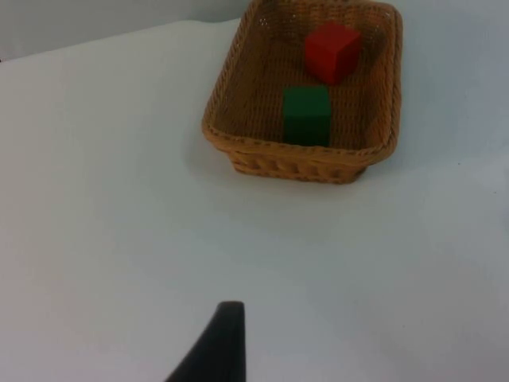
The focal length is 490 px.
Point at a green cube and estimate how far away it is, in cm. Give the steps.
Location: (306, 103)
Edge pixels: (283, 116), (330, 116)
Size in the image = 330 - 283 = 47 px
True size ≈ 4.7 cm
Depth = focal length * true size / size in the image = 490 * 4.7 / 47 = 49.0 cm
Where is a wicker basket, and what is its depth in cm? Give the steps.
Location: (242, 118)
Edge pixels: (215, 86), (400, 94)
Size in the image = sqrt((400 - 215)^2 + (94 - 86)^2) = 185 px
True size ≈ 19.5 cm
Depth = focal length * true size / size in the image = 490 * 19.5 / 185 = 51.6 cm
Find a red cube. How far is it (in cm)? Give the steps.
Location: (332, 47)
Edge pixels: (321, 79), (341, 25)
Size in the image = sqrt((341 - 321)^2 + (79 - 25)^2) = 58 px
True size ≈ 6.9 cm
Depth = focal length * true size / size in the image = 490 * 6.9 / 58 = 58.3 cm
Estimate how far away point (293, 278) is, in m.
0.449
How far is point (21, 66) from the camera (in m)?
0.668
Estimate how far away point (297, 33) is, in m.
0.664
